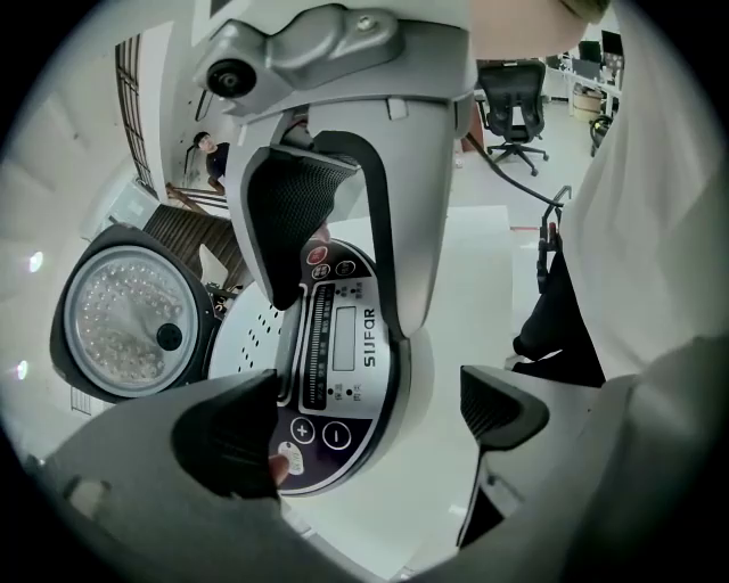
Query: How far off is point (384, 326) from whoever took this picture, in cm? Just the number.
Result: 9.9
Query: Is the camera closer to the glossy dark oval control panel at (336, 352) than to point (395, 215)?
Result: No
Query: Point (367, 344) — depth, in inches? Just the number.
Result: 3.8
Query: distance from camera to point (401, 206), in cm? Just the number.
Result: 6.3
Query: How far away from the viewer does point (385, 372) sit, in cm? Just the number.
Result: 8.6
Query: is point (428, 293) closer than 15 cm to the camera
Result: Yes
